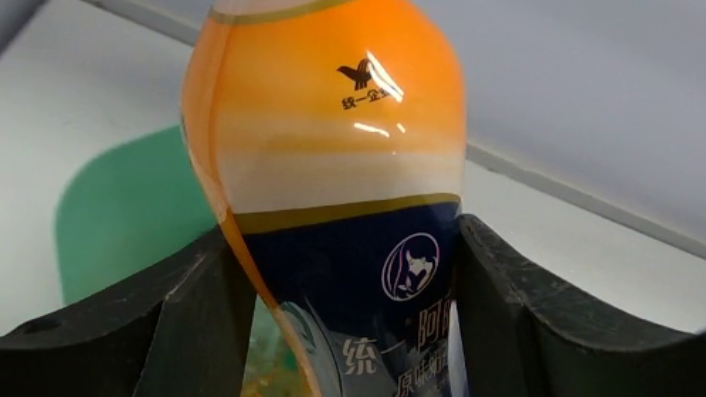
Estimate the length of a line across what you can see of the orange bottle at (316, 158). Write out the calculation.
Actual size ≈ 5.5 cm
Opposite edges: (192, 164), (464, 151)
Size in the image = √((464 - 192)² + (164 - 151)²) = 272 px
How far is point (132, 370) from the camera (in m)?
0.07
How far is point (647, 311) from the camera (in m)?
0.70
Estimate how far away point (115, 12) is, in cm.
64.1
